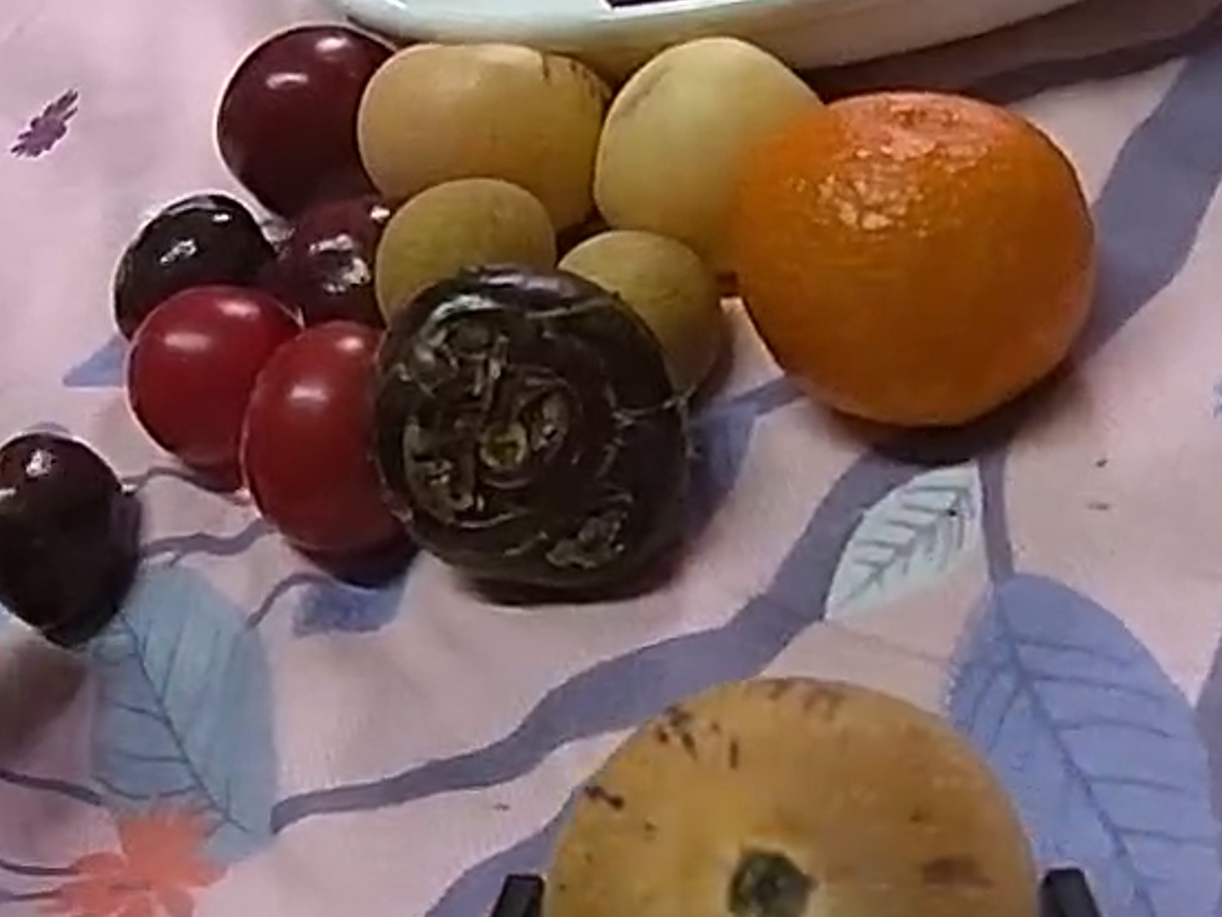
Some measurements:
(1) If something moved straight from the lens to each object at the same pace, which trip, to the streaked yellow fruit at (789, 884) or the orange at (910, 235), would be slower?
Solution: The orange
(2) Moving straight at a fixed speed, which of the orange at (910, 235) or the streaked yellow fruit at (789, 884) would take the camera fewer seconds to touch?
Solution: The streaked yellow fruit
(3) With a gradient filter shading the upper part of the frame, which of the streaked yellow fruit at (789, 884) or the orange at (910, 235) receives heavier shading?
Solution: The orange
